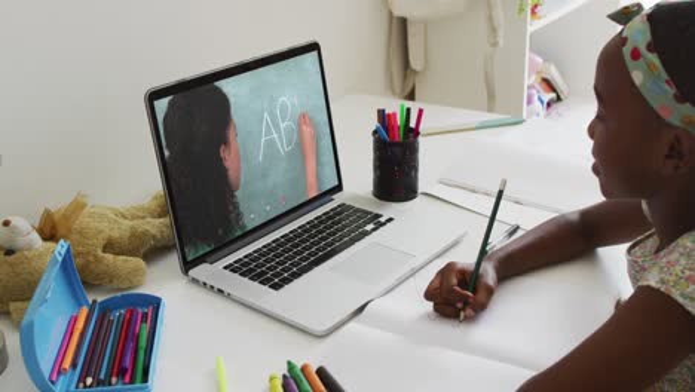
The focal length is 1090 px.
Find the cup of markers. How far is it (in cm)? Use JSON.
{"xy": [395, 155], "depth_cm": 148.9}
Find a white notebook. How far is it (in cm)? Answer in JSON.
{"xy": [523, 177], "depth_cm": 156.4}
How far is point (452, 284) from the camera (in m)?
1.27
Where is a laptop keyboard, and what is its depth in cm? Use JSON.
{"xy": [308, 245], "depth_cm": 139.6}
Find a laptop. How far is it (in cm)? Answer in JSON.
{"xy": [276, 193], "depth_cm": 143.9}
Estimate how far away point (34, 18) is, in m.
1.39
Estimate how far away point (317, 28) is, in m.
1.90
